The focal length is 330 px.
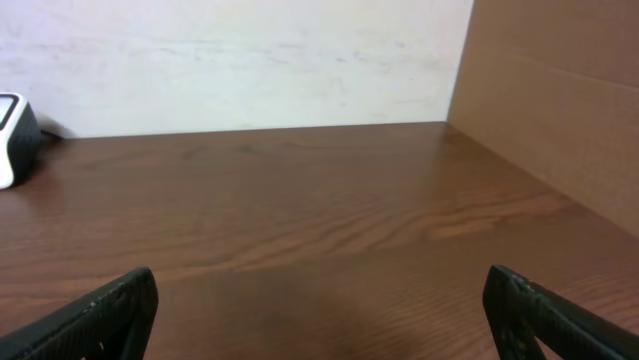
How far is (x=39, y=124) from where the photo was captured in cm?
49.9

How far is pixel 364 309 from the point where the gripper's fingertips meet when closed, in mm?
200

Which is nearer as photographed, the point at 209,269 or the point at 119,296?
the point at 119,296

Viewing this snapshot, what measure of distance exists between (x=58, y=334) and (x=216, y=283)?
241 millimetres

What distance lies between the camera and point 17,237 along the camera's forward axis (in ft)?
1.074

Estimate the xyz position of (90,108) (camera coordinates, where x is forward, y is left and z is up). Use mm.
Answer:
(504, 355, 110)

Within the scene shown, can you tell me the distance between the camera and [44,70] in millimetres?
464

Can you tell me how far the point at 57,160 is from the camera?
0.459m

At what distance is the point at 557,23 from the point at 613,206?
254 millimetres

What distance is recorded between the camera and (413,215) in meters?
0.393

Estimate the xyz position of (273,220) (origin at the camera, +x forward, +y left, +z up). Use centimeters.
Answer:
(37.1, 5.0, -4.8)

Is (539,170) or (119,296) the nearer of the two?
(119,296)

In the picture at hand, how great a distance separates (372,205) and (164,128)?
37.9 centimetres

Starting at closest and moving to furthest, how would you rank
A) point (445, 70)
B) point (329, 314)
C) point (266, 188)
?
point (329, 314), point (266, 188), point (445, 70)

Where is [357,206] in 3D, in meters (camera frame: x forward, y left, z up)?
(0.404, -0.051, -0.034)

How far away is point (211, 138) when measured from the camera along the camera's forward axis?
1.794 feet

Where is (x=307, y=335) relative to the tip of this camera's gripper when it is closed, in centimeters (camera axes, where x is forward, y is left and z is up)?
(15.7, 0.7, -8.7)

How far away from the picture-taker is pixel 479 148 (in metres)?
0.577

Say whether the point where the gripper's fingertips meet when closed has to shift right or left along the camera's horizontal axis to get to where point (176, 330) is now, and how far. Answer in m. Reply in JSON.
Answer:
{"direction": "left", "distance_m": 0.109}

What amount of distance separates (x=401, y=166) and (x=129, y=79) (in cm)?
44.3

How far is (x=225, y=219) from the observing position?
367 mm

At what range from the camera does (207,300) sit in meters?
0.275

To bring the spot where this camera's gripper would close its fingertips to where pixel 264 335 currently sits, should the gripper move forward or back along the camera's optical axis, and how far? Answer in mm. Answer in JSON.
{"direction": "forward", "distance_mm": 155}

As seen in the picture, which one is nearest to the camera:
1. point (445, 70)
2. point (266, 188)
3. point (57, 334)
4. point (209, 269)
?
point (57, 334)

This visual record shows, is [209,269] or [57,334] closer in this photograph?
[57,334]

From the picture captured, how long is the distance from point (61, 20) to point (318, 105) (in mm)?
396

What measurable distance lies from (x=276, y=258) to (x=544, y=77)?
0.458 metres
